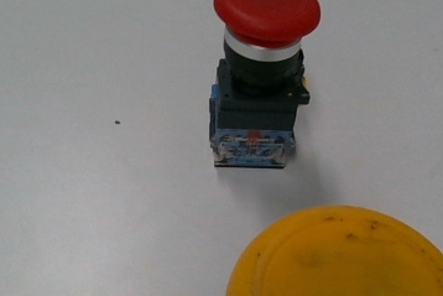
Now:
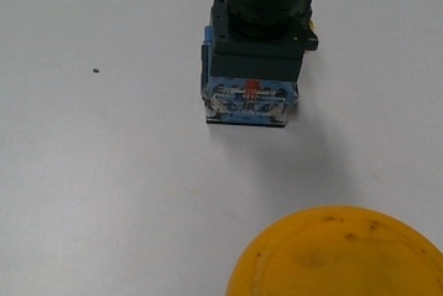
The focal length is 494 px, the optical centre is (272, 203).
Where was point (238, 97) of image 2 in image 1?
[242, 144]
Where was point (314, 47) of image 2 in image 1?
[307, 101]
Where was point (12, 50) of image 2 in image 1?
[46, 106]
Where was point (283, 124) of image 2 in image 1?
[283, 165]
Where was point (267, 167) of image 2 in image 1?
[269, 205]
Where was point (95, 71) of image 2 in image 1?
[117, 122]
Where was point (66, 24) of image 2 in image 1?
[91, 81]
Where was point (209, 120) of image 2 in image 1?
[217, 164]
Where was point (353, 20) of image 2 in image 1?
[345, 66]
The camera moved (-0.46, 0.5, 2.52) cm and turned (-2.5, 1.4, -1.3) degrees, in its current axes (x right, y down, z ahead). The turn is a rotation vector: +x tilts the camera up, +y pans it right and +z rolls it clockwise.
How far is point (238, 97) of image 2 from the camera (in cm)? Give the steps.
Match in image 1: (242, 144)
Lens distortion: small
Without the rotation = (242, 144) rotated by (2.5, -1.4, 1.3) degrees = (231, 121)
Disparity in y = 121 - 97 = 24 px
Pixels from centre = 121 - 203 = -82 px
Depth = (focal length * move down - pixels from centre * move ahead) / disparity = (494 * 0.5 - (-82) * 2.52) / 24 = (247 - (-206.64)) / 24 = 453.64 / 24 = 18.9 cm
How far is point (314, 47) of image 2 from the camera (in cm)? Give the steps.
Match in image 1: (307, 101)
Lens distortion: small
Without the rotation = (307, 101) rotated by (2.5, -1.4, 1.3) degrees = (298, 79)
Disparity in y = 79 - 47 = 32 px
Pixels from centre = 79 - 203 = -124 px
Depth = (focal length * move down - pixels from centre * move ahead) / disparity = (494 * 0.5 - (-124) * 2.52) / 32 = (247 - (-312.48)) / 32 = 559.48 / 32 = 17.5 cm
